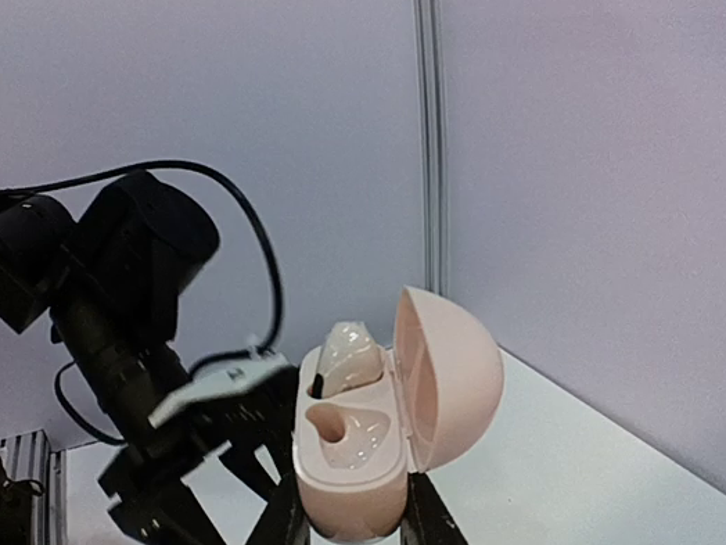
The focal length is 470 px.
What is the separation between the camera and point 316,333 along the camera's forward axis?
79.9 centimetres

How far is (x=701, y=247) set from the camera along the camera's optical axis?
16.48 inches

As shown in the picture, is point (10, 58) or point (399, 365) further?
point (10, 58)

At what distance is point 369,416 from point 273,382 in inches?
4.86

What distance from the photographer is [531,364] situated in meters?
0.713

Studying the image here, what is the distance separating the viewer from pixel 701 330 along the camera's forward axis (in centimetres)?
43.7

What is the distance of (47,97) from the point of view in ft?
1.558

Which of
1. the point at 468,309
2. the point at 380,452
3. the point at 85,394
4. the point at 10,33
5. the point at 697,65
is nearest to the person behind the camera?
the point at 380,452

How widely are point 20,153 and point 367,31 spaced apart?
52.8 centimetres

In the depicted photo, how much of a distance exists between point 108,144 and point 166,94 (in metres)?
0.101

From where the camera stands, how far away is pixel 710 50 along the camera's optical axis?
1.129ft

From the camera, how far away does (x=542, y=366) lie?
27.18 inches

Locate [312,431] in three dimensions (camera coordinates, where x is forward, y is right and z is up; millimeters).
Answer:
(81, -9, -29)

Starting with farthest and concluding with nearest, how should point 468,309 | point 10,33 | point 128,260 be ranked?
point 468,309 > point 10,33 > point 128,260

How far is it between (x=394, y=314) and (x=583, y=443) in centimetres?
42.3

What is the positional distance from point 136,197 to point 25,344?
20.58 inches

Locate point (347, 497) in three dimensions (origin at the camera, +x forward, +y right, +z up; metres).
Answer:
(0.070, -0.002, -0.036)

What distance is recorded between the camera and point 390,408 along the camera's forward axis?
0.084 metres

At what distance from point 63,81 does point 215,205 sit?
276 millimetres

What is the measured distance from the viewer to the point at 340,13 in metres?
0.625

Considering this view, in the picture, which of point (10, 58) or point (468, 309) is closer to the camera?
point (10, 58)

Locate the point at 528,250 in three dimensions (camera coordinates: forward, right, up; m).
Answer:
(0.661, 0.241, 0.031)

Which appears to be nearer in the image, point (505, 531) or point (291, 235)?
point (505, 531)
